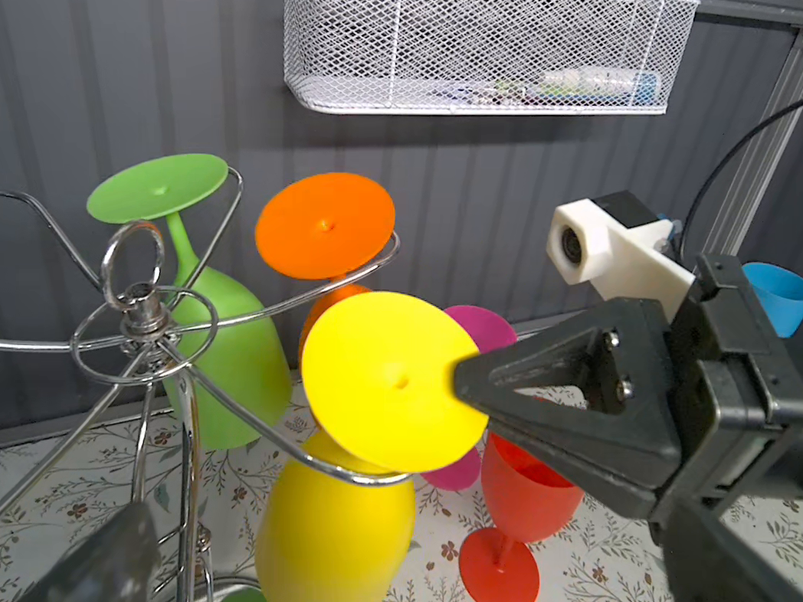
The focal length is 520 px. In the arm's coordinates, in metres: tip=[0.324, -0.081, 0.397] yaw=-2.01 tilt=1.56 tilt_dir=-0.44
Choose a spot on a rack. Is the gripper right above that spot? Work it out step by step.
Rack: pixel (142, 323)
Going straight down, the gripper lands: below the picture
Gap right in the picture ~ -0.104 m
Gap up in the picture ~ 0.113 m
Picture right, in the arm's axes = (cos(yaw), sin(yaw)) = (cos(-2.01), sin(-2.01)) = (-0.425, -0.905)
Picture up, in the arm's axes = (-sin(yaw), cos(yaw)) = (0.905, -0.425)
Move = gap right * picture right + gap up * picture up = -0.104 * (-0.425, -0.905) + 0.113 * (0.905, -0.425) = (0.146, 0.046) m
Target = tip + move = (0.324, -0.081) + (0.146, 0.046) = (0.470, -0.035) m
Distance to move = sqrt(0.146**2 + 0.046**2) = 0.153 m
Lined up (within 0.02 m)? 0.153 >= 0.02, so no
